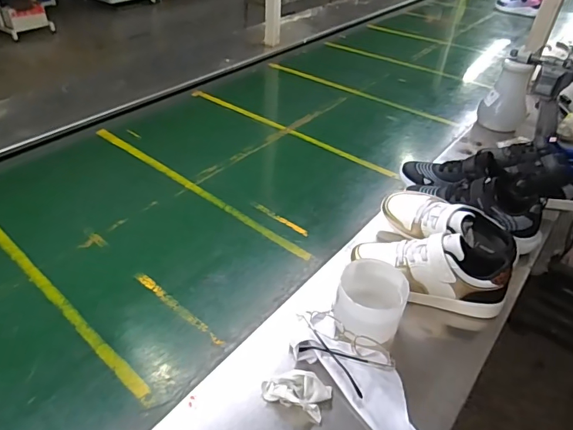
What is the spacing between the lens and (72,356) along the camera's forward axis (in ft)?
1.93

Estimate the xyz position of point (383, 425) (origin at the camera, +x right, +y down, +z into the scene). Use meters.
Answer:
(0.114, 0.246, 0.510)

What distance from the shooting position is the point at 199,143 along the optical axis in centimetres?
107.7

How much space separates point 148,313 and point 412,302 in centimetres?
40.9

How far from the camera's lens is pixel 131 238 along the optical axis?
2.564 ft

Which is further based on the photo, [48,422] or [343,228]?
[343,228]

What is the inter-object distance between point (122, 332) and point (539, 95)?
1.03 metres

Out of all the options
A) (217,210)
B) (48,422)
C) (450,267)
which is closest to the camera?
(48,422)

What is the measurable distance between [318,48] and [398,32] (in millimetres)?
426

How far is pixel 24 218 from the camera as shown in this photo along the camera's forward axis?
81.1 cm

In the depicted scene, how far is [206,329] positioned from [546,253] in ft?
3.29

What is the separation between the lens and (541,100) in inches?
40.84

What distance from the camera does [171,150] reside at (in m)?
1.04

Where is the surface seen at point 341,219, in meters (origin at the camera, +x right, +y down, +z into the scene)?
(0.108, 0.009, 0.856)

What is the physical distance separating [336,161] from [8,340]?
0.74 m

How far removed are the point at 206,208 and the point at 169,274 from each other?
191mm

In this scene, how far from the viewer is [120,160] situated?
3.153 ft

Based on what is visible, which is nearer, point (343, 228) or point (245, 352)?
point (245, 352)

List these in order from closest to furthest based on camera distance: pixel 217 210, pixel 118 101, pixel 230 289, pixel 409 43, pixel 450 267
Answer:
pixel 450 267, pixel 230 289, pixel 217 210, pixel 118 101, pixel 409 43

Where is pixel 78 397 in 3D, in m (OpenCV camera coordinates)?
(-0.271, 0.239, 0.547)

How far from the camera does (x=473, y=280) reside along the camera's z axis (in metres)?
0.61

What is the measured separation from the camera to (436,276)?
0.63 m
